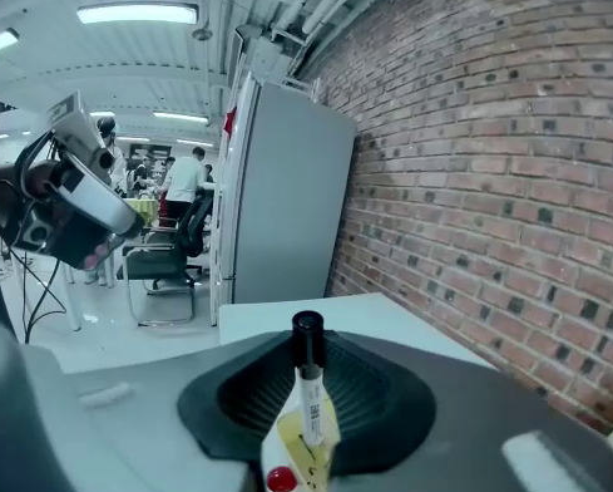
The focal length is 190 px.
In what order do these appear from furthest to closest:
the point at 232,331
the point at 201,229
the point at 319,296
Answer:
the point at 201,229 → the point at 319,296 → the point at 232,331

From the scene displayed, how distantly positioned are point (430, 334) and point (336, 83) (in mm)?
1570

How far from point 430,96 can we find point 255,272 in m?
1.02

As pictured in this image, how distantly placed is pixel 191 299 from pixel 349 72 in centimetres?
228.3

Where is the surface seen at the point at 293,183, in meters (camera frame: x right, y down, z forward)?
(-0.054, -0.266, 0.787)

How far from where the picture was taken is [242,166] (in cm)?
68.6

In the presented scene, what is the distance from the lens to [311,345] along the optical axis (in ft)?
0.33

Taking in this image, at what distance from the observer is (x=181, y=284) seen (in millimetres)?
1809

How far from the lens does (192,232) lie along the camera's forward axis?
5.898ft

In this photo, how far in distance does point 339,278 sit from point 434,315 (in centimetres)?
54.9

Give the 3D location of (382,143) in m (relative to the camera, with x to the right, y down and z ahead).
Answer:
(0.347, -0.461, 0.758)

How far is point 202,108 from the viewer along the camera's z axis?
302.1 cm

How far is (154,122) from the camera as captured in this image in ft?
9.28

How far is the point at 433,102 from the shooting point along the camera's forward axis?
51.5cm

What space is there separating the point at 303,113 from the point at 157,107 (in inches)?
178.14

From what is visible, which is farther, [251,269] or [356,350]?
[251,269]

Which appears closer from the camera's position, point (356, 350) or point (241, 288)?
point (356, 350)

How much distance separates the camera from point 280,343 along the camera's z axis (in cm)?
9.7

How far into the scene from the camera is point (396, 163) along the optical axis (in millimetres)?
695

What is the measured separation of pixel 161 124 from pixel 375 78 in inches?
168.45

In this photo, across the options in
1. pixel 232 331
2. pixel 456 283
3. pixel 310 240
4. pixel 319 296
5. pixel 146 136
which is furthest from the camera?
pixel 146 136

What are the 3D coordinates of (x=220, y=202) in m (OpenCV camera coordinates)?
(-0.565, -0.279, 1.157)

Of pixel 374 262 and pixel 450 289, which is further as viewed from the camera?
pixel 374 262
